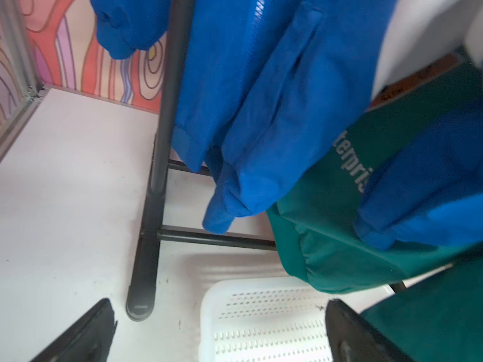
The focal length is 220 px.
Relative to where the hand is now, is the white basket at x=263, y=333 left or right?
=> Right, that's it.
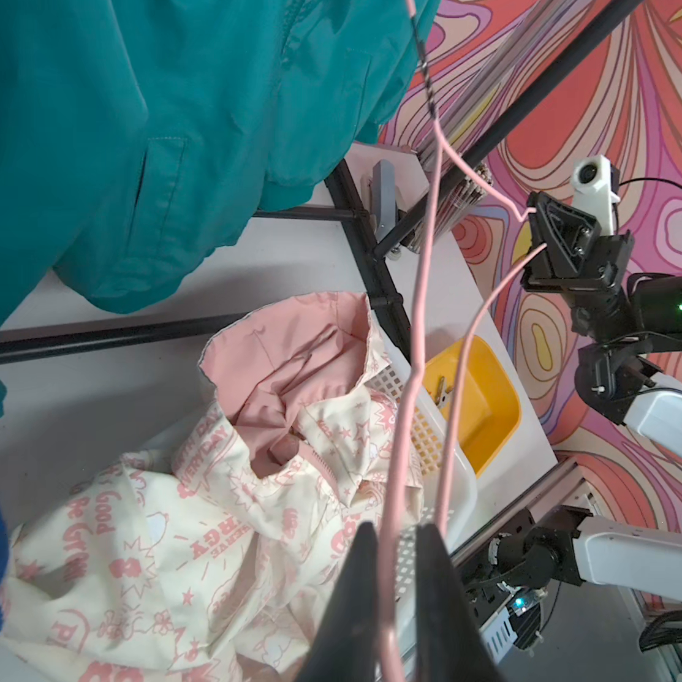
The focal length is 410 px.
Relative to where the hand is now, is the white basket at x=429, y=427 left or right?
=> Right, that's it.
